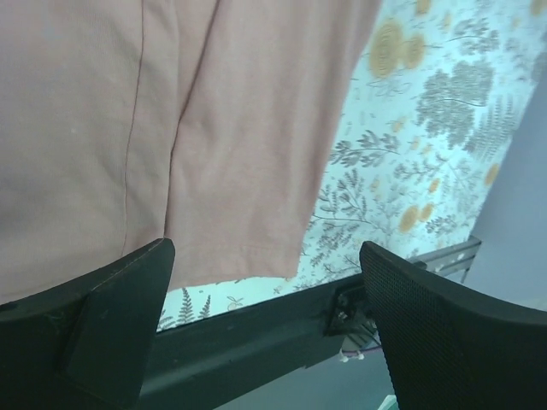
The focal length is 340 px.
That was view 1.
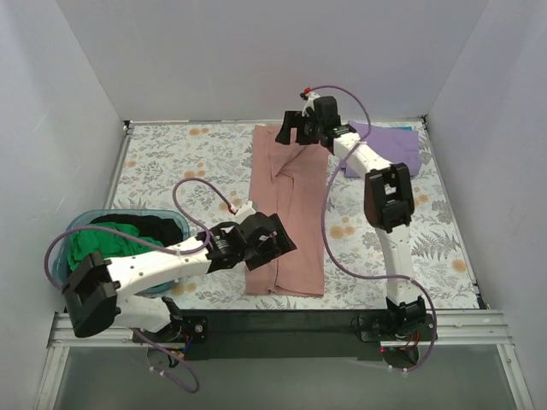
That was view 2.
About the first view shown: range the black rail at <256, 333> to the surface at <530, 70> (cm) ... 50.8
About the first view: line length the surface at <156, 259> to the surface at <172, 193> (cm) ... 9.3
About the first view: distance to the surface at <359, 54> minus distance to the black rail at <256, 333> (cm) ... -6.6
